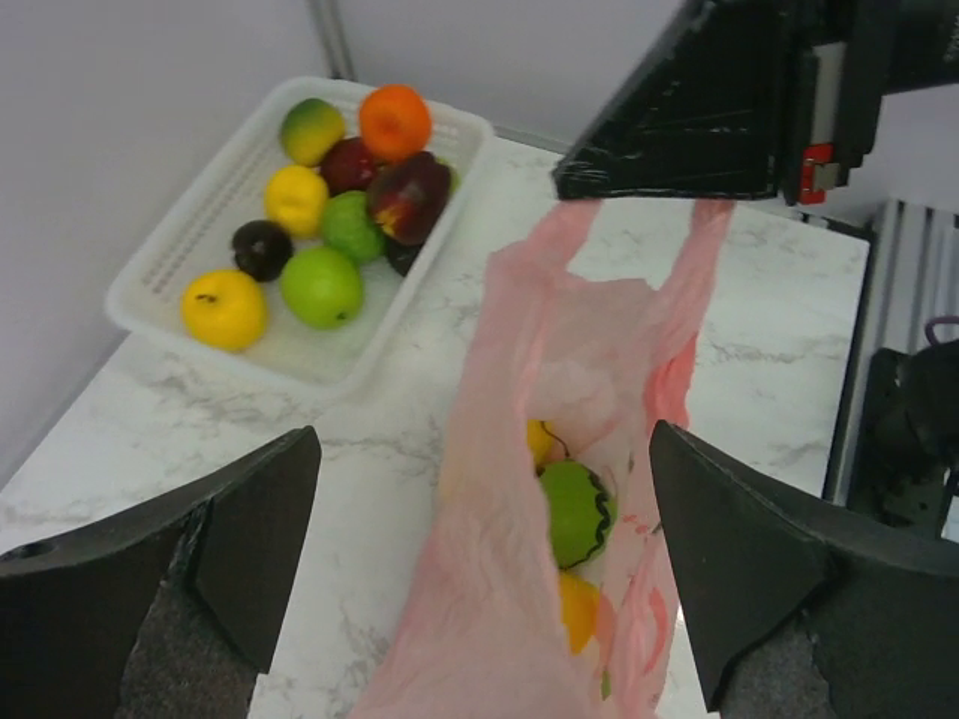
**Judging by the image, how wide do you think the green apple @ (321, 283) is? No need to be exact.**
8cm.

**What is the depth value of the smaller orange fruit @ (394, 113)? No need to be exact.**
57cm.

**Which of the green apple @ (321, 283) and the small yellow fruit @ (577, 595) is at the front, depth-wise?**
The small yellow fruit.

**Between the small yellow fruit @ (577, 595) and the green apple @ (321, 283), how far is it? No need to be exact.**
35cm.

